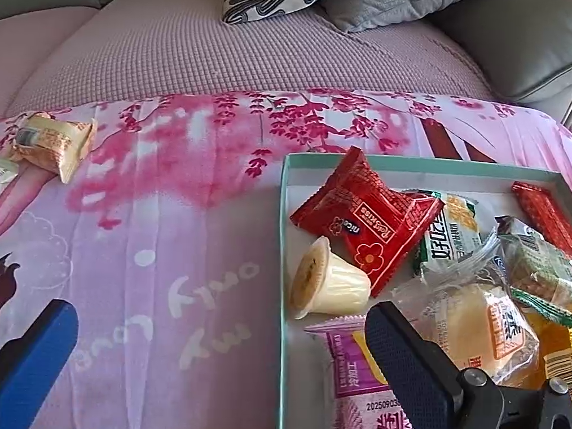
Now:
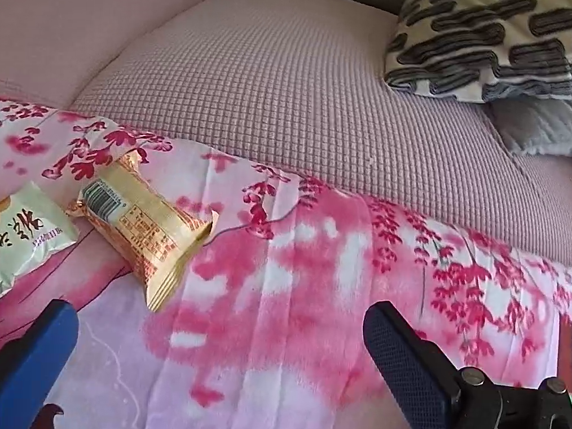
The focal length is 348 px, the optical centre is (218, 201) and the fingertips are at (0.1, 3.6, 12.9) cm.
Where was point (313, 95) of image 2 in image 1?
[171, 50]
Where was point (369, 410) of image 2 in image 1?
[233, 206]
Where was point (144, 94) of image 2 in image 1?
[51, 92]
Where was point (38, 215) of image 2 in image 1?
out of view
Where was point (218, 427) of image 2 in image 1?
[119, 239]
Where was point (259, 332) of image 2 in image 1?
[138, 178]
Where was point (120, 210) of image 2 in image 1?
[37, 135]
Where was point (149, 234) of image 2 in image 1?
[54, 138]
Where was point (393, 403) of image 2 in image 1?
[253, 198]
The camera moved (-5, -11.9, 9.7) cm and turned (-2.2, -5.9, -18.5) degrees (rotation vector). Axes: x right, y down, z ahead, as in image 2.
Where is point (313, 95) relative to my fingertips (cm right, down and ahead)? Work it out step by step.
Match in image 1: (171, 50)
Lens distortion: too large to triangulate
Estimated depth ≈ 32.9 cm
Right of the camera ≈ 9.6 cm
Down from the camera ≈ -10.6 cm
Offset = (right, down, depth) − fingertips = (9.6, -10.6, 32.9) − (0.1, 3.6, 12.9) = (9.5, -14.2, 20.0) cm
Would closing now pinch that exact spot? no
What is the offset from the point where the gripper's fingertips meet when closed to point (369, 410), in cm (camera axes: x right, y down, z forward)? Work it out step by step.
Match in image 1: (233, 206)
Lens distortion: too large to triangulate
Estimated depth ≈ 15.9 cm
Right of the camera ≈ 8.6 cm
Down from the camera ≈ 11.9 cm
Offset = (right, down, depth) − fingertips = (8.6, 11.9, 15.9) − (0.1, 3.6, 12.9) = (8.5, 8.3, 3.0) cm
Would closing now pinch that exact spot? no
